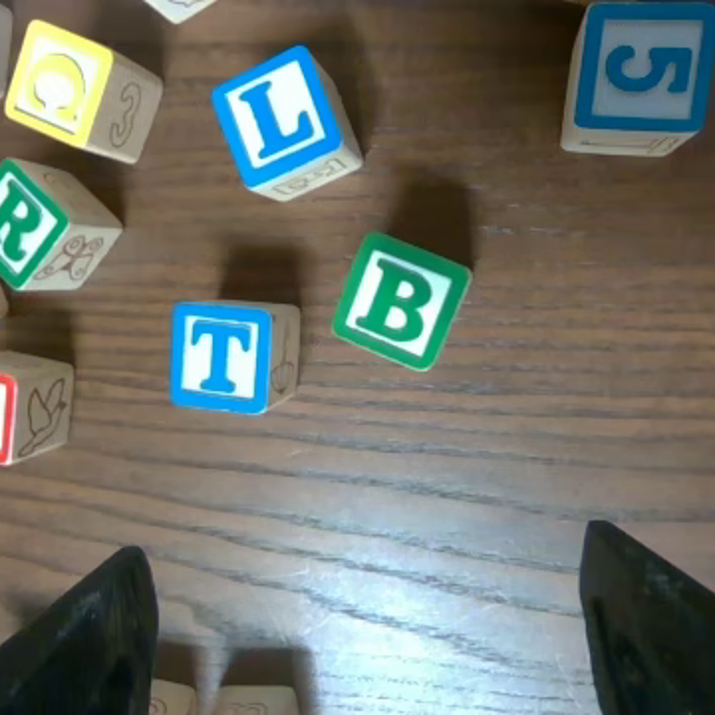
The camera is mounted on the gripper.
<question>To swap the green cube at (406, 285) and the green-topped cube at (40, 227), which way should someone at the camera slide the green-topped cube at (40, 227), right or left?
A. right
B. left</question>
<answer>A. right</answer>
<question>An instruction says 'move ___ from the green-topped cube at (40, 227) to reach the green cube at (406, 285)' in the camera's view. Which word would make it wrong, right or left?
A. right
B. left</question>
<answer>B. left</answer>
